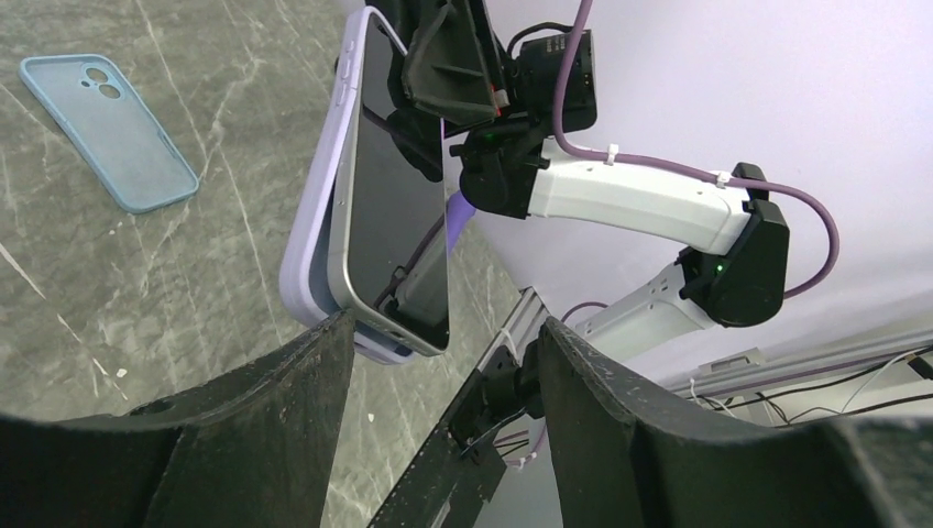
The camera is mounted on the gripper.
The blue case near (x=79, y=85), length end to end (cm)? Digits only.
15.7
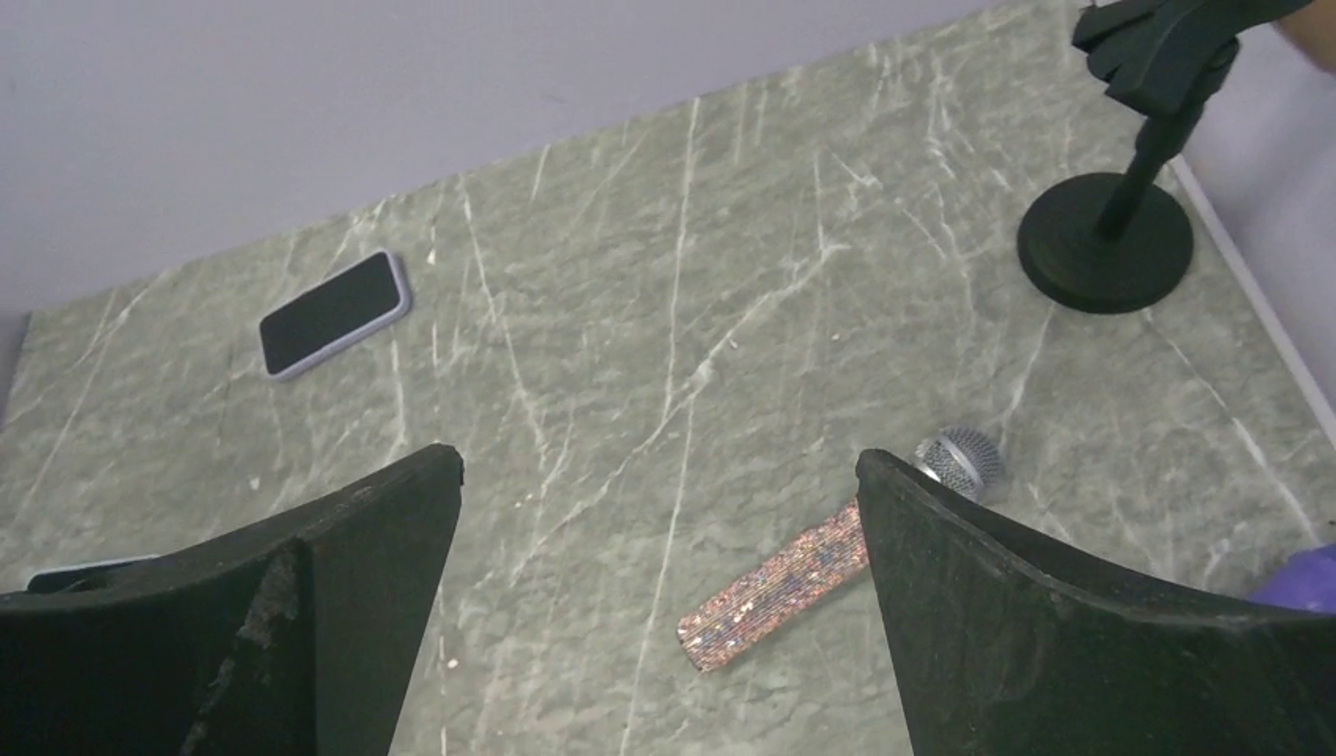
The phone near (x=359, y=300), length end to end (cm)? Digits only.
15.4
